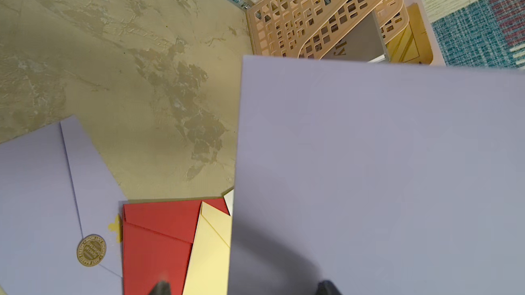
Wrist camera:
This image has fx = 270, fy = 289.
### Please state where the red envelope is relative to the camera as three numbers (x, y, z) in millimeters, using axes x right, y down, z forward.
-95, 85, 293

### Report the 3D vector pointing from the gripper's fingertips to the round gold seal. Axes: x right, y down, z forward. Units: millimeters.
-137, 40, 145

